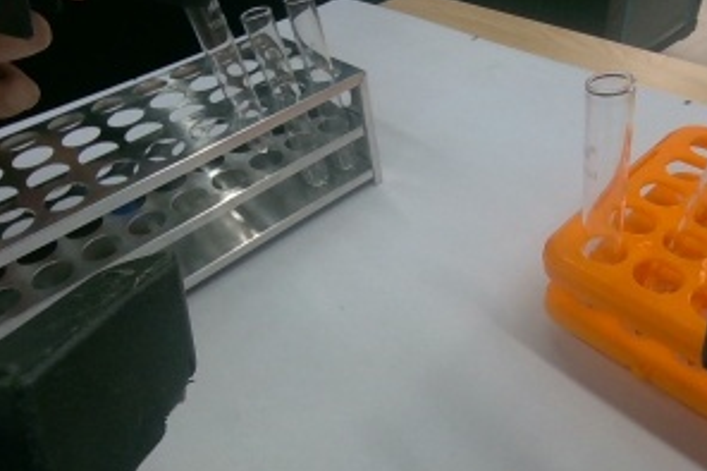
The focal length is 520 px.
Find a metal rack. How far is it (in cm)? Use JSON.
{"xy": [137, 175], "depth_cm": 22.9}
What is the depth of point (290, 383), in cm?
23.1
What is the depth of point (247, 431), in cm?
21.7
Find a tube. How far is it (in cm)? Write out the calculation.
Location: (610, 87)
Opposite edges: (583, 166), (626, 167)
Size in pixels = √((626 - 583)² + (167 - 166)²) = 43 px
Physical size ≈ 1.4 cm
Depth = focal length · physical size / size in pixels = 520 · 1.4 / 43 = 16.9 cm
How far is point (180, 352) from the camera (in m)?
0.079
